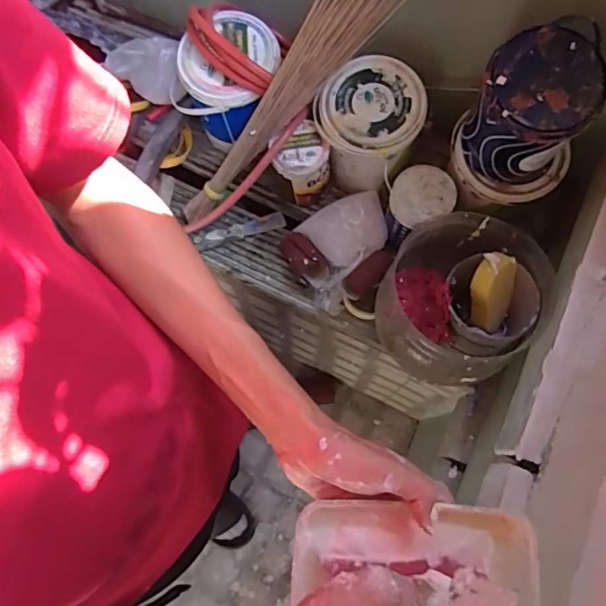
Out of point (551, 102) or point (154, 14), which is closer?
point (551, 102)

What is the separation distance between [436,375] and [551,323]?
0.183 m

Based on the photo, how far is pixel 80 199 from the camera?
36.8 centimetres

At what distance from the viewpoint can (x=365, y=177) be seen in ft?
3.065

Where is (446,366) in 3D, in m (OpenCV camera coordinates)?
(0.214, 0.095, 0.762)

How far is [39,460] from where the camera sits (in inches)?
11.28

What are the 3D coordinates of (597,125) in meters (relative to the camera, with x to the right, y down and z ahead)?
(0.484, -0.292, 0.838)

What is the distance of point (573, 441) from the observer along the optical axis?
61.8cm

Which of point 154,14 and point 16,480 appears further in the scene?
point 154,14

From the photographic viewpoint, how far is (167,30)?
43.00 inches

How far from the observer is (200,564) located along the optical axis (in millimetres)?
1308

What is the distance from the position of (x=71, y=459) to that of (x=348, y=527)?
0.649 ft

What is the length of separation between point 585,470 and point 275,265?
608mm

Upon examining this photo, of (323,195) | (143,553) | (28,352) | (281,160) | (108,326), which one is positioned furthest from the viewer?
(323,195)

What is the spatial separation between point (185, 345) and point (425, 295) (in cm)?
50.4

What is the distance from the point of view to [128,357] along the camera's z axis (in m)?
0.346

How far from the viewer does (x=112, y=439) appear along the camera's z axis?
1.129 ft

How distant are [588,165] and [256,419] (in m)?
0.791

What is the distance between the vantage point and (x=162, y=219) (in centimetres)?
37.8

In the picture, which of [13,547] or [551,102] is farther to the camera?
[551,102]

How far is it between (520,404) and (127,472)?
1.707ft

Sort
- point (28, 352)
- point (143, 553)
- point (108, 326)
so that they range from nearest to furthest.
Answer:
point (28, 352)
point (108, 326)
point (143, 553)

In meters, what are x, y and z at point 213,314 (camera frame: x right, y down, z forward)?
(-0.066, 0.008, 0.372)
